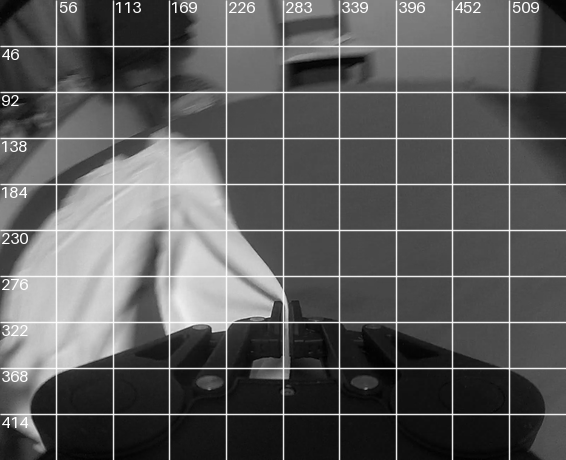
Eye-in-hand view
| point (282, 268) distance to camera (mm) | 251 |
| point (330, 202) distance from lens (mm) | 293 |
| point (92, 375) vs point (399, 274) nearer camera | point (92, 375) |
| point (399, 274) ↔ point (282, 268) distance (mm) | 110 |
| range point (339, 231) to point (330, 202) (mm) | 43 |
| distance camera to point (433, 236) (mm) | 241 |
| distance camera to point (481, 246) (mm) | 220 |
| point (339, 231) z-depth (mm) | 267 |
